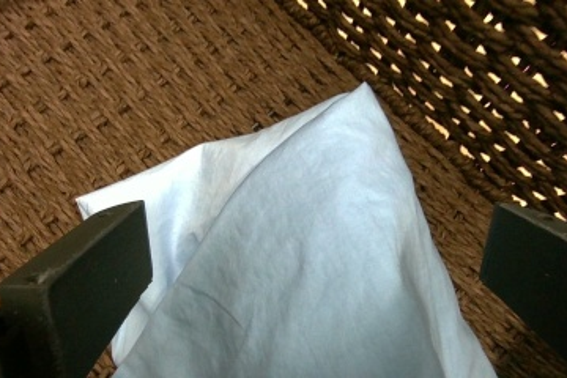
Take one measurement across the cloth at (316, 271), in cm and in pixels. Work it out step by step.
Real size ≈ 13.5 cm
Edge pixels: (113, 347), (427, 230)
Size in pixels = √((427 − 113)² + (347 − 230)²) = 335 px
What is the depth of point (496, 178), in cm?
17.0
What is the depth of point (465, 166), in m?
0.180
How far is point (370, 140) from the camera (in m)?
0.126
